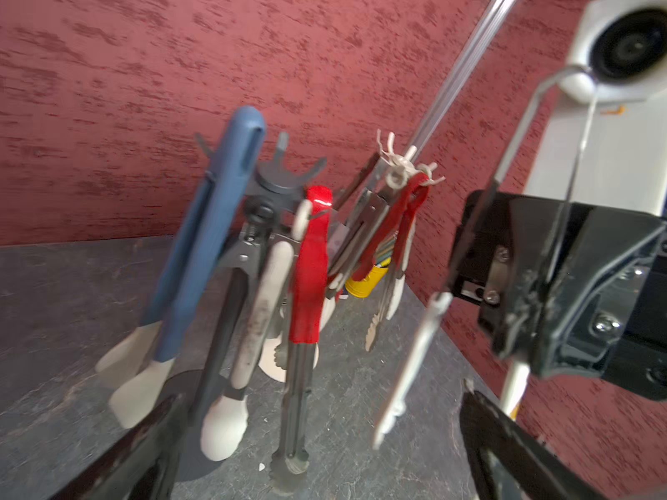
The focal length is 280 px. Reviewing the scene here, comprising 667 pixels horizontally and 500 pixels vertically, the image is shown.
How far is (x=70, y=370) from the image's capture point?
1.268ft

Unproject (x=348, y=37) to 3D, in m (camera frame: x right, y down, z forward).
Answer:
(0.027, -0.378, 0.532)

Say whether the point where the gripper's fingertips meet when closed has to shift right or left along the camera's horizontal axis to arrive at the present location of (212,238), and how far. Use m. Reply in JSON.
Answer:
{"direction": "left", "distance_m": 0.066}

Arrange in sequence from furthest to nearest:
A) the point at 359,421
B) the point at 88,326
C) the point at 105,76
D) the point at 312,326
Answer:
the point at 359,421, the point at 88,326, the point at 105,76, the point at 312,326

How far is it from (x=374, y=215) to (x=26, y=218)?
0.586m

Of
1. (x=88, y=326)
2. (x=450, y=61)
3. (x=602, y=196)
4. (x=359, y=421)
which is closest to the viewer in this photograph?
(x=602, y=196)

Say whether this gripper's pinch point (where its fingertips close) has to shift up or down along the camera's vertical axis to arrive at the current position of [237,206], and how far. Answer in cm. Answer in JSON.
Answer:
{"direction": "up", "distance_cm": 7.3}

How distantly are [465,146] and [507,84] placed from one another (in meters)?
0.152

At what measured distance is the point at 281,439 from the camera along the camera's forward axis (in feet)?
0.850

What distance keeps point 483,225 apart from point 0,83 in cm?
56.6

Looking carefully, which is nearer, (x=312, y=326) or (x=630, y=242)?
(x=630, y=242)

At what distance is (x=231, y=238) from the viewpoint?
170mm

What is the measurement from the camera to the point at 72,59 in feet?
1.169

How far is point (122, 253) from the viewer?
53.7 centimetres

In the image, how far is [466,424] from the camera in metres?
0.095

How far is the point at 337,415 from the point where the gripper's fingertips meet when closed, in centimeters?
48.5

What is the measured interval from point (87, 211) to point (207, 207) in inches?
20.69

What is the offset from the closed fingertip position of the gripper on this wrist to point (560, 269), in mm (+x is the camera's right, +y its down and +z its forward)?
(78, -44, 0)

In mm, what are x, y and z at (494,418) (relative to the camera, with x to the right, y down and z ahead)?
(45, 44, 81)

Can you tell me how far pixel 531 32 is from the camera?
64.6cm

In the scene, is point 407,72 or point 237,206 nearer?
point 237,206

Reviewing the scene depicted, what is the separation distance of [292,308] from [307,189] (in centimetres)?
8.8

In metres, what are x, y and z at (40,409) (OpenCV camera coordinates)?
(-0.376, 0.192, 0.347)

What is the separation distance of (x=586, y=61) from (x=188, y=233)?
198 millimetres

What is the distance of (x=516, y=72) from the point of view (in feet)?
2.217

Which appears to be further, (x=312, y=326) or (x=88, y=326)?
(x=88, y=326)

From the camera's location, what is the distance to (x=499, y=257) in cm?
14.5
